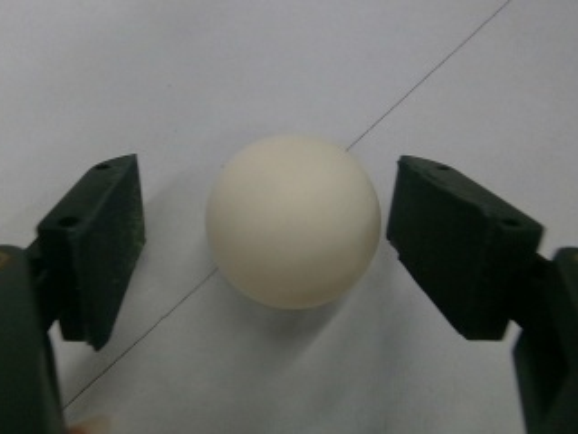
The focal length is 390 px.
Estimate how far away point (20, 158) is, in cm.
11.0
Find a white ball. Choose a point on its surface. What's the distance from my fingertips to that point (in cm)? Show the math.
Where the fingertips would meet: pixel (259, 199), depth ≈ 10.8 cm
White ball: pixel (293, 210), depth ≈ 7.5 cm
Ahead = object depth - fingertip depth = 7.5 - 10.8 = -3.3 cm
Right of the fingertips ≈ 0.5 cm
Down from the fingertips ≈ 0.3 cm
Total distance = √(ahead² + right² + down²) = √((-3.3)² + 0.5² + 0.3²) = 3.4 cm
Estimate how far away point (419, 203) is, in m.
0.08
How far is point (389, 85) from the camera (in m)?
0.13
